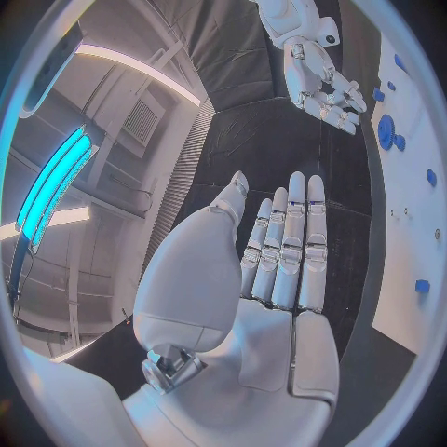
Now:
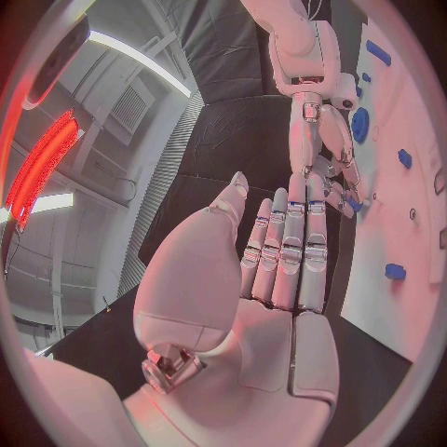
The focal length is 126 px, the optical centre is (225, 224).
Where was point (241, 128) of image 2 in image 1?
[255, 134]
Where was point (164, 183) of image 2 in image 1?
[180, 194]
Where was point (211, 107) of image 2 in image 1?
[223, 114]
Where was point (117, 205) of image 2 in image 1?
[133, 216]
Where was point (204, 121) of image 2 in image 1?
[216, 129]
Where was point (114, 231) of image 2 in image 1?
[130, 241]
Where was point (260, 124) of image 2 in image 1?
[273, 127]
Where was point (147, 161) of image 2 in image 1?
[161, 172]
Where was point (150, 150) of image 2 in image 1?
[164, 161]
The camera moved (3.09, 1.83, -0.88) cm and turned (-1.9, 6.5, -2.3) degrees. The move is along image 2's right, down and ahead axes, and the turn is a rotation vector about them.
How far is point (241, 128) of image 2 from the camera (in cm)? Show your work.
Same point in image 1: (255, 134)
Lens distortion: too large to triangulate
Estimated depth: about 94.0 cm
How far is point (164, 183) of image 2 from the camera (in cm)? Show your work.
Same point in image 1: (180, 194)
Lens distortion: too large to triangulate
Estimated depth: about 124.3 cm
